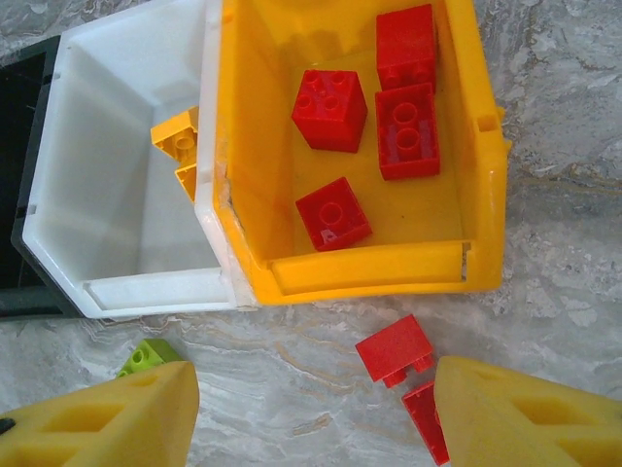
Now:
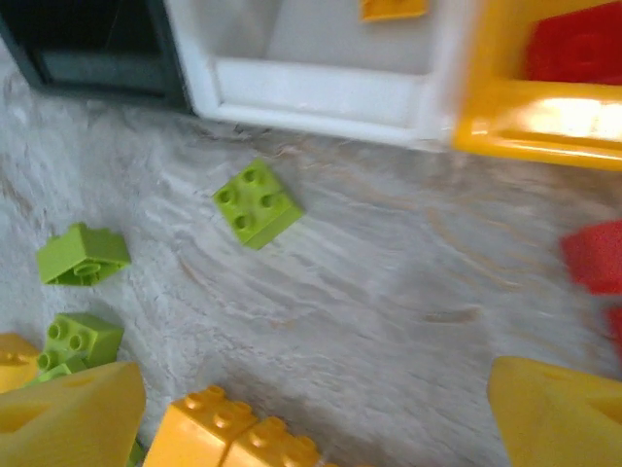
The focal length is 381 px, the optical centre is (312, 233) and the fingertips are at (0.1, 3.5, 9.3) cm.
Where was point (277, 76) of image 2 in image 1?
[133, 284]
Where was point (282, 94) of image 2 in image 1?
[141, 295]
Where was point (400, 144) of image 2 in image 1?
[231, 310]
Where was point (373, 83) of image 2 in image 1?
[194, 278]
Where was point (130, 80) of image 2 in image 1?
[35, 305]
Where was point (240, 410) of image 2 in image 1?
out of view
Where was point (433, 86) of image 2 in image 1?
[227, 274]
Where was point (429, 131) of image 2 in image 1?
[240, 301]
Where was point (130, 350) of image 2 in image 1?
out of view
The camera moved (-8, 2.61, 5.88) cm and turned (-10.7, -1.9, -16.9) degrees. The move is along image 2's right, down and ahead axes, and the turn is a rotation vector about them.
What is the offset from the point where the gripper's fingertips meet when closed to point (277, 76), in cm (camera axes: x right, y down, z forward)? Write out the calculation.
Same point in image 1: (133, 284)
Lens distortion: small
Without the rotation = (133, 284) rotated by (10.7, 1.9, 16.9) degrees = (151, 161)
Shift in x = 151 - 277 = -126 px
Pixels from centre = 151 - 312 = -161 px
Depth = (focal length · move right - pixels from centre · move ahead) / shift = (381 · (-8) - (-161) · 5.88) / (-126) = (-3048 - (-946.68)) / (-126) = -2101.32 / (-126) = 16.7 cm
Right of the camera = (x - centre x) · depth / focal length = (277 - 312) · 16.7 / 381 = -1.5 cm
Down from the camera = (y - centre y) · depth / focal length = (76 - 233) · 16.7 / 381 = -6.9 cm
From the fingertips = (right, down, depth) - fingertips = (-1.5, -6.9, 16.7) - (0.1, 3.5, 9.3) = (-1.6, -10.4, 7.4) cm
Would the fingertips close on that exact spot? no
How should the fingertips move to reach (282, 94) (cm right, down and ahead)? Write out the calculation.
Same point in image 1: (141, 295)
Lens distortion: small
Without the rotation = (141, 295) rotated by (10.7, 1.9, 16.9) degrees = (156, 174)
Shift in x = 156 - 282 = -126 px
Pixels from centre = 156 - 312 = -156 px
Depth = (focal length · move right - pixels from centre · move ahead) / shift = (381 · (-8) - (-156) · 5.88) / (-126) = (-3048 - (-917.28)) / (-126) = -2130.72 / (-126) = 16.9 cm
Right of the camera = (x - centre x) · depth / focal length = (282 - 312) · 16.9 / 381 = -1.3 cm
Down from the camera = (y - centre y) · depth / focal length = (94 - 233) · 16.9 / 381 = -6.2 cm
From the fingertips = (right, down, depth) - fingertips = (-1.3, -6.2, 16.9) - (0.1, 3.5, 9.3) = (-1.4, -9.7, 7.6) cm
Would the fingertips close on that exact spot? no
